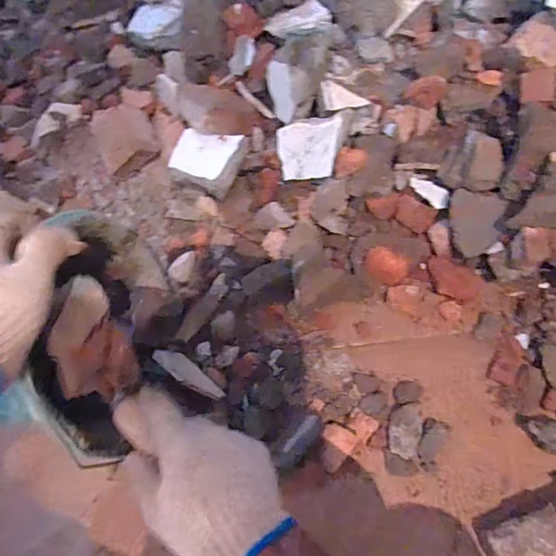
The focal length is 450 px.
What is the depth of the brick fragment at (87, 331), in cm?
46.0
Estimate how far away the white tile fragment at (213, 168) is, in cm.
64.4
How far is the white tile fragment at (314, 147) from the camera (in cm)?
62.4
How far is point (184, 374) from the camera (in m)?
0.54
